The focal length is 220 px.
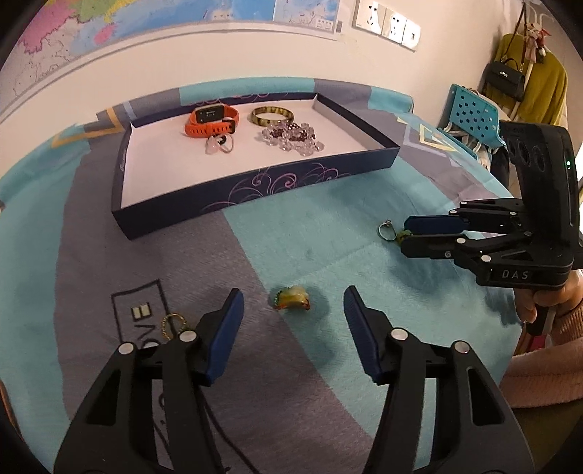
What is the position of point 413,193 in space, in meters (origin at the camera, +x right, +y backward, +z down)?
(0.138, -0.229, -0.048)

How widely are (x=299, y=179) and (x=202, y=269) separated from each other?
111 millimetres

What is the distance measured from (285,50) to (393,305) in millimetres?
426

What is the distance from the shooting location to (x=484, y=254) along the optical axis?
108 millimetres

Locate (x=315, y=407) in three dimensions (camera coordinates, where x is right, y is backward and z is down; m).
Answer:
(0.012, -0.093, 0.092)

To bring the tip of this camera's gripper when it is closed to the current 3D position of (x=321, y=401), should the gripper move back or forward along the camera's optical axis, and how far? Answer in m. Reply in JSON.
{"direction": "back", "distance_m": 0.034}

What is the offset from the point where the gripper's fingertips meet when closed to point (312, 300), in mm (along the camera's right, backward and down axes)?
(12, -5, 6)

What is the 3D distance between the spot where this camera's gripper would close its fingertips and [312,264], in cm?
3.0

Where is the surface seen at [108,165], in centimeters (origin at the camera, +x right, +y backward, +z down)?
(-22.2, -19.1, -8.4)

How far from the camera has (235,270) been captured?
14.2 cm

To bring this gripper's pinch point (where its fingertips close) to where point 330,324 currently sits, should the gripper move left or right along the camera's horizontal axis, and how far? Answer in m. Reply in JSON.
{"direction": "right", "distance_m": 0.023}

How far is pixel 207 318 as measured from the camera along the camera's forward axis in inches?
3.44

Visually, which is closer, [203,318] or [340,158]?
[203,318]

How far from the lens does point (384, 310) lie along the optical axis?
13.7 cm

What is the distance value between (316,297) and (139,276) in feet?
0.399

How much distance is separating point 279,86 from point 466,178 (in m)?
0.368

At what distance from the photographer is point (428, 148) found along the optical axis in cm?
33.2

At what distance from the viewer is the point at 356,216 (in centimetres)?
18.9

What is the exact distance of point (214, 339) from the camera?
0.075 metres

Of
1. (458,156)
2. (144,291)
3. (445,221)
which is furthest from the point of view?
(458,156)

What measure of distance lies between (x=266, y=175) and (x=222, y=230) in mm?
54

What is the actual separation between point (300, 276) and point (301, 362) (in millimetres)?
56

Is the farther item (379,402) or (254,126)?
(254,126)

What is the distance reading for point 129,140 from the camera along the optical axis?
0.197 m

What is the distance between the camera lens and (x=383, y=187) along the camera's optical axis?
0.739 feet

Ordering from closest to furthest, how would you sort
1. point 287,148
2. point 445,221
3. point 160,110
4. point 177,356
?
point 177,356
point 445,221
point 287,148
point 160,110

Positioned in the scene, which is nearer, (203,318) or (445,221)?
(203,318)
